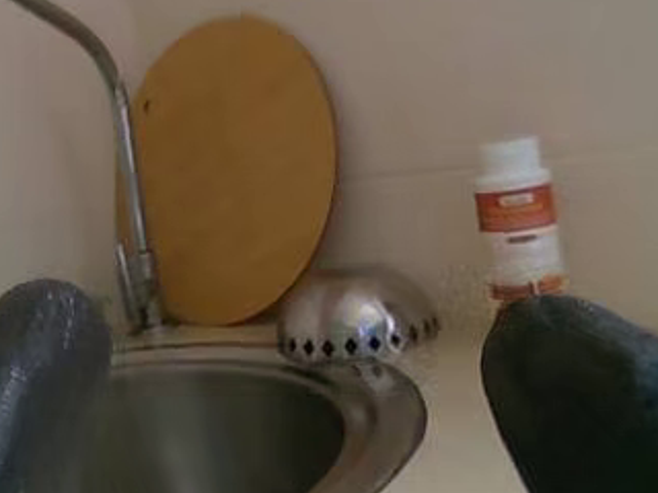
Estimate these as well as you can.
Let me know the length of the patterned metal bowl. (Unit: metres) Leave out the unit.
0.114
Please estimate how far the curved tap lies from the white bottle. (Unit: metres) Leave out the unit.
0.411
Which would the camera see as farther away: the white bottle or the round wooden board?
round wooden board
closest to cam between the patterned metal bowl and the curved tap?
patterned metal bowl
